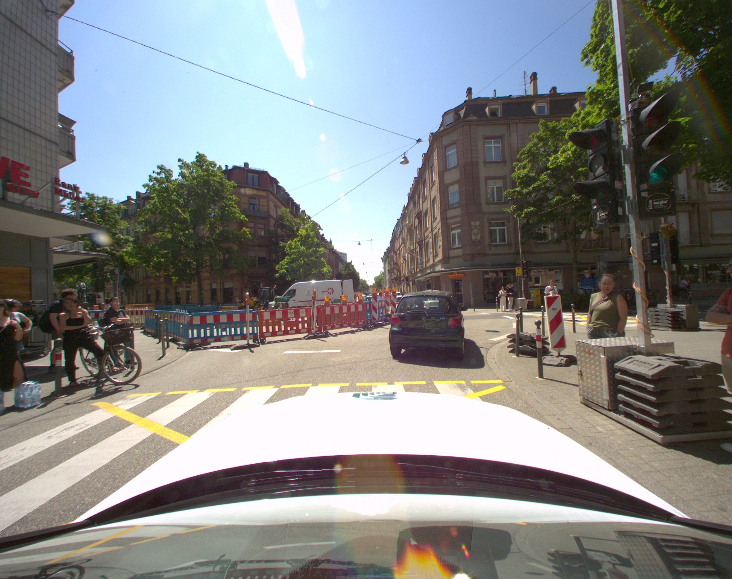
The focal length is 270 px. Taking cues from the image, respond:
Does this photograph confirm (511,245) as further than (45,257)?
Yes

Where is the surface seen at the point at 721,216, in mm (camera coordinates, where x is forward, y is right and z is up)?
(23002, 29438, 5947)

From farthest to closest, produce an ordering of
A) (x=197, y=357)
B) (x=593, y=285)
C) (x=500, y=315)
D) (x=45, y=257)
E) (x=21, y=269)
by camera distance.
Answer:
1. (x=500, y=315)
2. (x=45, y=257)
3. (x=21, y=269)
4. (x=197, y=357)
5. (x=593, y=285)

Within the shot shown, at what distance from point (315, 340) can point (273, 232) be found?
29.0 metres

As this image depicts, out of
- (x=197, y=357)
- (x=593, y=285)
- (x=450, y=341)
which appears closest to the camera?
(x=593, y=285)

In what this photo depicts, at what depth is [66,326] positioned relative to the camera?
6.18 metres

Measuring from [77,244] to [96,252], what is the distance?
3217mm

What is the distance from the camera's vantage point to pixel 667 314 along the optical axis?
28.8ft

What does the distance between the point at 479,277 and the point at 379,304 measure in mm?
13325

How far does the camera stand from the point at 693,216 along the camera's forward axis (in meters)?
22.9

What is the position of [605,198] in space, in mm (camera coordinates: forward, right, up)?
(3233, 2771, 1045)

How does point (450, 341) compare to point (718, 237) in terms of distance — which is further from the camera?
point (718, 237)

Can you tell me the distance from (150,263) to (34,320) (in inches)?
1150

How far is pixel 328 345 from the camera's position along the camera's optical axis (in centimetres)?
776

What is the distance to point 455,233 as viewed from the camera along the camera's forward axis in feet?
79.2

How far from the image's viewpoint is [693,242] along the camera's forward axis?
22.7m

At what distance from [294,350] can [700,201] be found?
34.3 metres

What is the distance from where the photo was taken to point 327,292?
68.7 ft

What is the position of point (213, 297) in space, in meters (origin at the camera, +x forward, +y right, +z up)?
(37.48, -21.61, -1.35)

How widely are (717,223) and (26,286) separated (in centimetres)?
4209

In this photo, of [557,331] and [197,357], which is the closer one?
[557,331]

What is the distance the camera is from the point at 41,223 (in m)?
7.03

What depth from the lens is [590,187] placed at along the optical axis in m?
3.14
